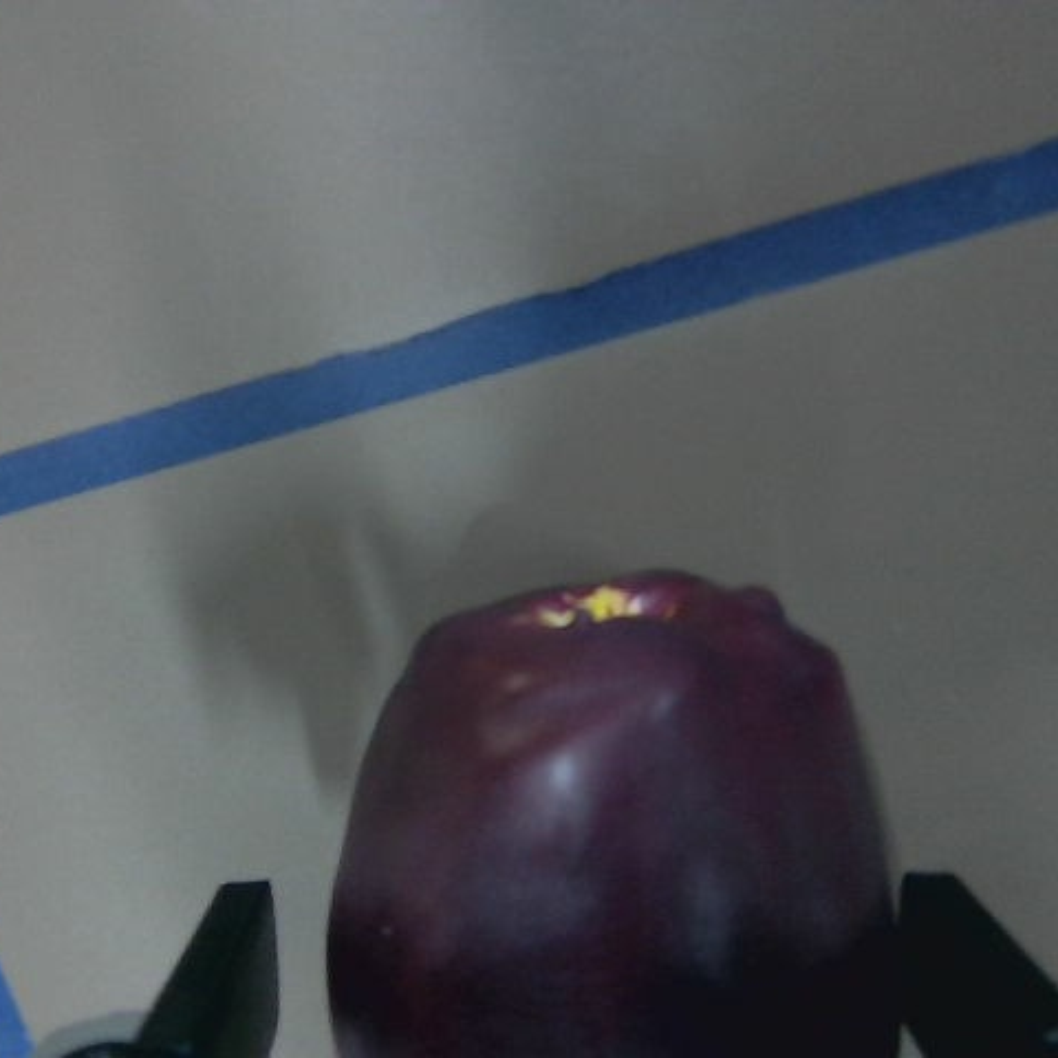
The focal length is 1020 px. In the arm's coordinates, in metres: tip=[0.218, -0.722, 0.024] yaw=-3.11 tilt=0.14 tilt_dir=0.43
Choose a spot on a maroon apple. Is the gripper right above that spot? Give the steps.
Maroon apple: pixel (616, 836)
Where the gripper would land: (581, 899)
Gap right in the picture: about 0.007 m
Gap up in the picture: about 0.022 m
Picture right, in the arm's axes = (cos(yaw), sin(yaw)) = (cos(-3.11), sin(-3.11)) = (-1.000, -0.032)
Picture up, in the arm's axes = (-sin(yaw), cos(yaw)) = (0.032, -1.000)
Move = gap right * picture right + gap up * picture up = 0.007 * (-1.000, -0.032) + 0.022 * (0.032, -1.000) = (-0.006, -0.022) m
Target = tip + move = (0.218, -0.722) + (-0.006, -0.022) = (0.212, -0.744) m
Length of the move = sqrt((-0.006)^2 + (-0.022)^2) = 0.023 m
Lined up (within 0.02 m)? 0.023 >= 0.02, so no
